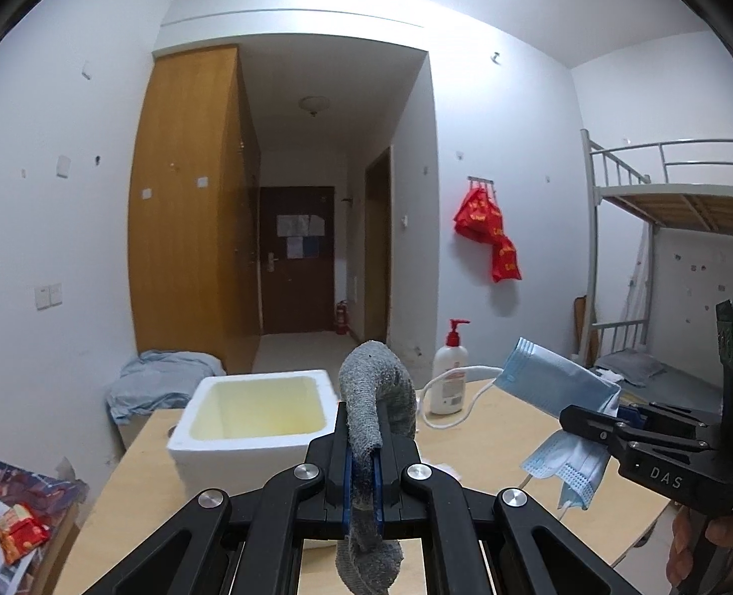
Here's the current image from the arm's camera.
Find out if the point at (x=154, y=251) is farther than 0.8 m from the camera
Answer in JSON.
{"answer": true}

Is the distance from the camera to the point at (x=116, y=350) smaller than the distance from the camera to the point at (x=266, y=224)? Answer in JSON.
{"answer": true}

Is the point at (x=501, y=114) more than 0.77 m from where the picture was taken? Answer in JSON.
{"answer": true}

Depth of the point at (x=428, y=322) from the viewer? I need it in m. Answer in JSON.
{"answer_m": 1.97}

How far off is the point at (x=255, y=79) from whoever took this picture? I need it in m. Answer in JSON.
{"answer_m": 1.96}

